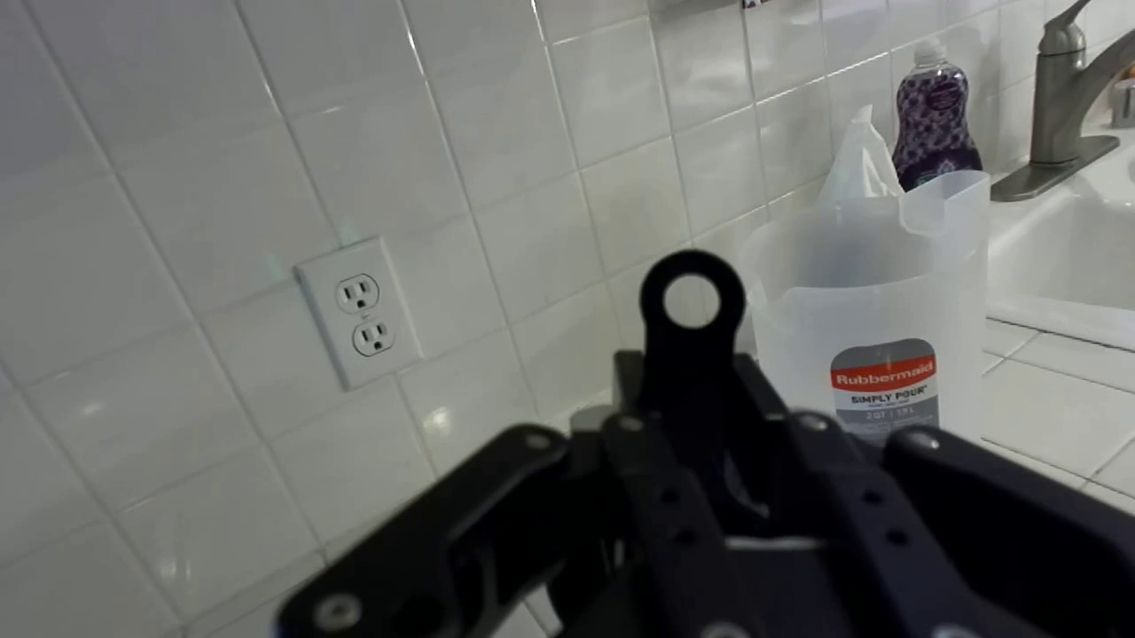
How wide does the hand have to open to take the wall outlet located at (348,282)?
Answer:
The wall outlet located at (348,282) measures 0.069 metres across.
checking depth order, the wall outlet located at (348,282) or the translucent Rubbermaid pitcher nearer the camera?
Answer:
Of the wall outlet located at (348,282) and the translucent Rubbermaid pitcher, the camera is closer to the translucent Rubbermaid pitcher.
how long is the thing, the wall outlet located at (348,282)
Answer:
The length of the wall outlet located at (348,282) is about 0.111 metres.
